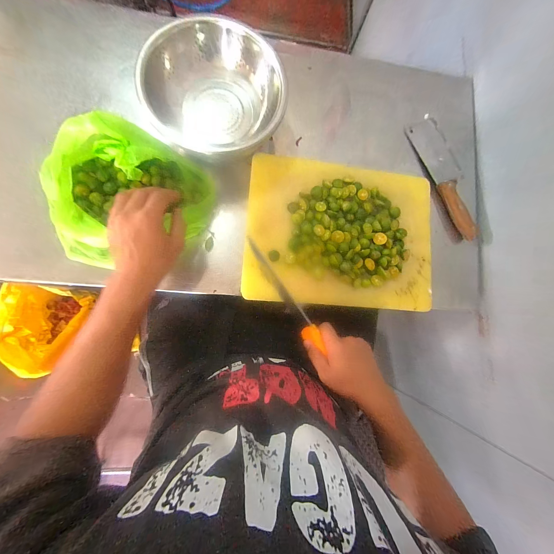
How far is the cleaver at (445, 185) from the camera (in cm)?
54.6
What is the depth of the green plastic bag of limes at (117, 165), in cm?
41.0
